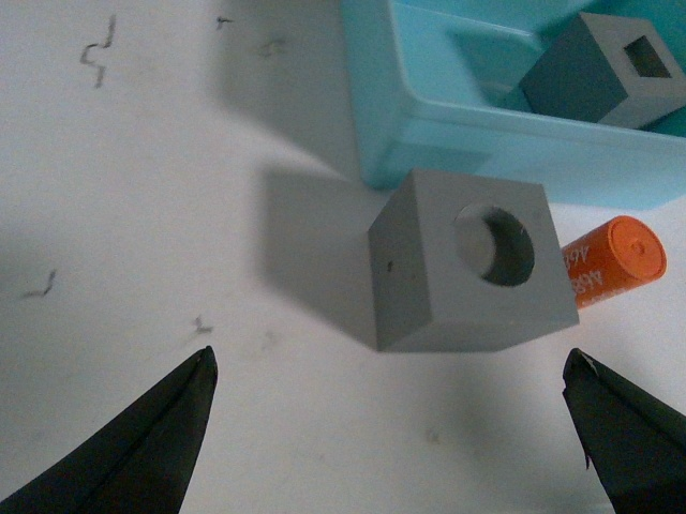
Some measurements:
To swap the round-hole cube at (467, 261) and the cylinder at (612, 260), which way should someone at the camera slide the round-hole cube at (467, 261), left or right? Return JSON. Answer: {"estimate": "right"}
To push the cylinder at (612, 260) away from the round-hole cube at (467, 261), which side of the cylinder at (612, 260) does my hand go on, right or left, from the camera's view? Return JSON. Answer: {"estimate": "left"}
